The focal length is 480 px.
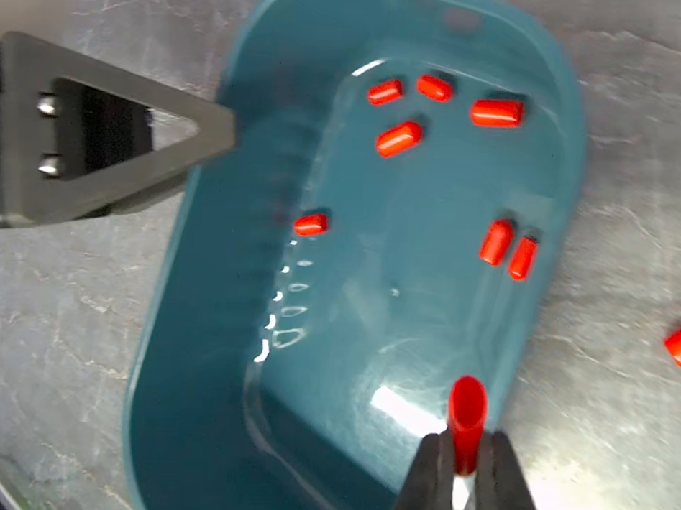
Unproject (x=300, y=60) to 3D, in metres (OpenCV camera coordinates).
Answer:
(-0.018, -0.088, 0.237)

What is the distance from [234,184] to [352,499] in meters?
0.16

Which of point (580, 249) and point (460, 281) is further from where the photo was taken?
point (460, 281)

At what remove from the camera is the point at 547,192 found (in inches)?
7.68

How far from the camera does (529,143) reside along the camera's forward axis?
20.0 centimetres

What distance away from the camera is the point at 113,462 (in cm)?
38.9

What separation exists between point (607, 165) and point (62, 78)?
0.21m

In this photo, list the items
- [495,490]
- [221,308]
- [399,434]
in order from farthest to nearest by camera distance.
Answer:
[221,308], [399,434], [495,490]

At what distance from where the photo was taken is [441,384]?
231 millimetres

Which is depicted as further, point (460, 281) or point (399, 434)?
point (399, 434)

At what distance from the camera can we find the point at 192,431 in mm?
283

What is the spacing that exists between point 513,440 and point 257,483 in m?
0.14

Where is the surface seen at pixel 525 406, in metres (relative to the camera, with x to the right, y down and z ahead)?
(0.081, 0.062, 0.208)

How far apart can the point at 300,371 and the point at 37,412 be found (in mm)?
265

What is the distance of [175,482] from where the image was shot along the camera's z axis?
0.27m

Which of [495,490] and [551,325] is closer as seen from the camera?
[495,490]

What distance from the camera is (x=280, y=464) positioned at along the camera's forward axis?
286mm

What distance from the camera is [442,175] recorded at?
0.23m

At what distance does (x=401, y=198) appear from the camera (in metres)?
0.24

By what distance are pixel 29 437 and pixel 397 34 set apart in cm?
40.7

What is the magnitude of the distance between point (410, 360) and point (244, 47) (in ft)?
0.51

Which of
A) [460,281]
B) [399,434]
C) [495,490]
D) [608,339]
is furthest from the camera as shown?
[399,434]

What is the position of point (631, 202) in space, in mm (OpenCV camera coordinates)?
(118, -19, 177)
